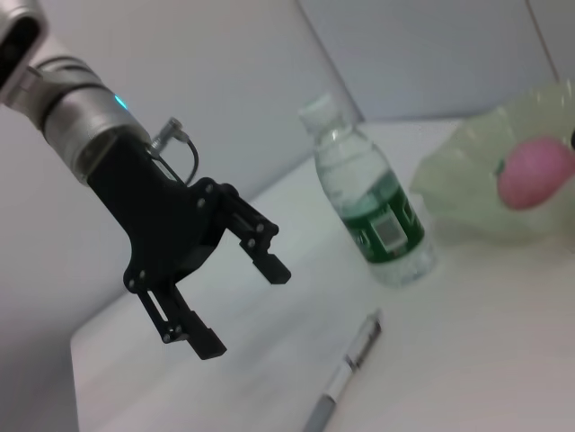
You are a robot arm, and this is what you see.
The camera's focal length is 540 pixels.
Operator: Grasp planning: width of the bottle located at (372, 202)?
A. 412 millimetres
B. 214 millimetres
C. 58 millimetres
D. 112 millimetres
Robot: C. 58 millimetres
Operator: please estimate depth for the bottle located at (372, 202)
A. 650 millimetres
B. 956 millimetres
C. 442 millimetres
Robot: C. 442 millimetres
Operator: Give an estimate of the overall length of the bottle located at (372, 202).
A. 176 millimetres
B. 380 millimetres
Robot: A. 176 millimetres
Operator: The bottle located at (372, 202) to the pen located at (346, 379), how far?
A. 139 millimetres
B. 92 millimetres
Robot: A. 139 millimetres
